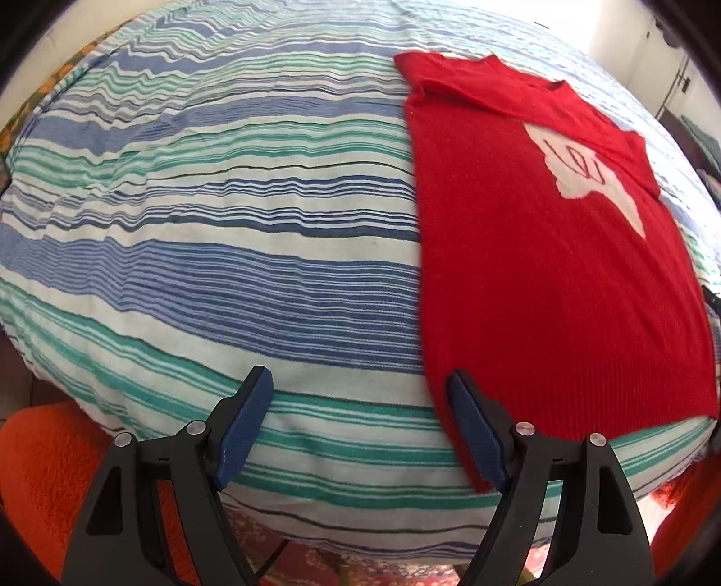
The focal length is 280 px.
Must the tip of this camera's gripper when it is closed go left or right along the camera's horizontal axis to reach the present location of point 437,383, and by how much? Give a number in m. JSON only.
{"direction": "right", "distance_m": 0.033}

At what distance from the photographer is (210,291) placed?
0.412ft

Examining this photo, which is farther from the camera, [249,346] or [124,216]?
[124,216]

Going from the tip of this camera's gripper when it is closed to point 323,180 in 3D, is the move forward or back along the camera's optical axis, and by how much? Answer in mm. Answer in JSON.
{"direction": "forward", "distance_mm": 31}

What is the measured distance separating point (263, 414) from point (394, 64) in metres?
0.39

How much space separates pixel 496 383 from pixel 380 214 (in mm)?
104

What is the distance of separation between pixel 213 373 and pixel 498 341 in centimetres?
12.7

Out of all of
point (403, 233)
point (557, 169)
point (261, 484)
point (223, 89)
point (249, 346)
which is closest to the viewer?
point (261, 484)

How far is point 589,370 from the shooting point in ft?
0.34

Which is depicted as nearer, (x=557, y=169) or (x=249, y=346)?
(x=249, y=346)

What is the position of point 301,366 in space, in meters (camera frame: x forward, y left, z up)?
(0.111, 0.023, -0.028)

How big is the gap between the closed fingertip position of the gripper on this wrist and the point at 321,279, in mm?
47

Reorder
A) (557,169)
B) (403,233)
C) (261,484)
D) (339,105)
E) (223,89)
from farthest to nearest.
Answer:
(223,89) > (339,105) > (557,169) > (403,233) > (261,484)

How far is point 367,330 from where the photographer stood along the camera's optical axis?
120 millimetres

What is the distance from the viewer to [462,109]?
7.84 inches

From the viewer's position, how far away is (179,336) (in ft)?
0.37

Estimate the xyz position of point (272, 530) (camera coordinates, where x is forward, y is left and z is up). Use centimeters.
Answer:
(8.5, 3.7, -10.1)

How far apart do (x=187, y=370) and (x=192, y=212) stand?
106mm

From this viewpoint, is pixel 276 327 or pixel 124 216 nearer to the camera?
pixel 276 327

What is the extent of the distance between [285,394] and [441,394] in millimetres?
64

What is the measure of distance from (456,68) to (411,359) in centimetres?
36.2

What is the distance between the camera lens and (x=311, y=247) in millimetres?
139

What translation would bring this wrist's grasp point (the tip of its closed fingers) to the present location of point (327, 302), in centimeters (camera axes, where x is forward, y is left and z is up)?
(-0.5, 1.3, 3.3)

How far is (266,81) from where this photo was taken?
239mm

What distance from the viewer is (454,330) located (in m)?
0.12

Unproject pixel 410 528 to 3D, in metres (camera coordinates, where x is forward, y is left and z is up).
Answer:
(0.085, -0.022, -0.096)

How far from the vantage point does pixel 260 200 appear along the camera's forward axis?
155 millimetres
